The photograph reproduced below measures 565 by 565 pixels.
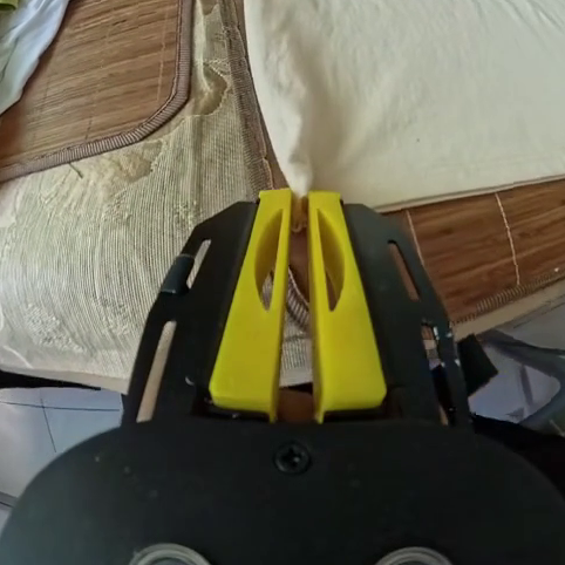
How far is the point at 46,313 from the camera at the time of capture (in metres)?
0.21

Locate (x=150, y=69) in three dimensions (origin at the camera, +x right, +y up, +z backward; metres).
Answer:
(-0.124, 0.187, -0.244)

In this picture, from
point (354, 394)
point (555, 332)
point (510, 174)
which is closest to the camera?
point (354, 394)

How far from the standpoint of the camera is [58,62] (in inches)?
10.09

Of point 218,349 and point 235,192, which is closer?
point 218,349

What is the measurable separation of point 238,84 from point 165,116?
0.218ft

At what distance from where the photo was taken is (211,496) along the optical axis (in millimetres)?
50

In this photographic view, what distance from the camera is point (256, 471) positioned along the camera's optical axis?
0.174ft

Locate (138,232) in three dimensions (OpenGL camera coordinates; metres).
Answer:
(-0.093, 0.029, -0.202)

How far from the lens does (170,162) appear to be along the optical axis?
0.22 meters

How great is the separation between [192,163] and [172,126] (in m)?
0.05

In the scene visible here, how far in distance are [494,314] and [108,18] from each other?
0.46 meters

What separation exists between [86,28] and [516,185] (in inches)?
17.79

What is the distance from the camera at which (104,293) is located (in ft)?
0.66

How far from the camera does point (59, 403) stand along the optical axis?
92.6 centimetres

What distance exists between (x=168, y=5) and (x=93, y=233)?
10.06 inches

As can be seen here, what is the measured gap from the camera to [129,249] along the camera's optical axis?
200 millimetres

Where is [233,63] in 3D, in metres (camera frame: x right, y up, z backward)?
(-0.044, 0.185, -0.241)

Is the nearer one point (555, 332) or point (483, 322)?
point (483, 322)

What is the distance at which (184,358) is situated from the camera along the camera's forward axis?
73 millimetres

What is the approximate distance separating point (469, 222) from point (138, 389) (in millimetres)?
203

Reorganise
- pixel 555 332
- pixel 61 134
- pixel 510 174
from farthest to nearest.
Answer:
pixel 555 332
pixel 61 134
pixel 510 174
